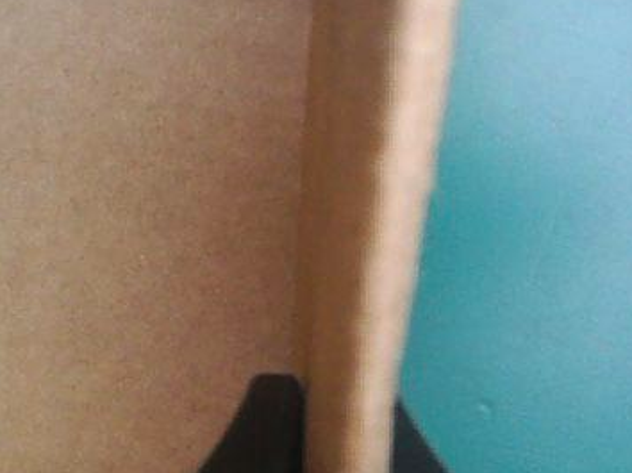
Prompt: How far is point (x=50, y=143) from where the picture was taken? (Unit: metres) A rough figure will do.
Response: 0.17 m

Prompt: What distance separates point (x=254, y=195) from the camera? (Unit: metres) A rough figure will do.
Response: 0.17 m

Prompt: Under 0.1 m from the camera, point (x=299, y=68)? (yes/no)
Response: No

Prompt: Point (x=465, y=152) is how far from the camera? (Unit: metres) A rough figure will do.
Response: 0.17 m

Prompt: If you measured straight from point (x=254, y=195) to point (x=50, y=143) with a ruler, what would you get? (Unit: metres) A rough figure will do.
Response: 0.04 m

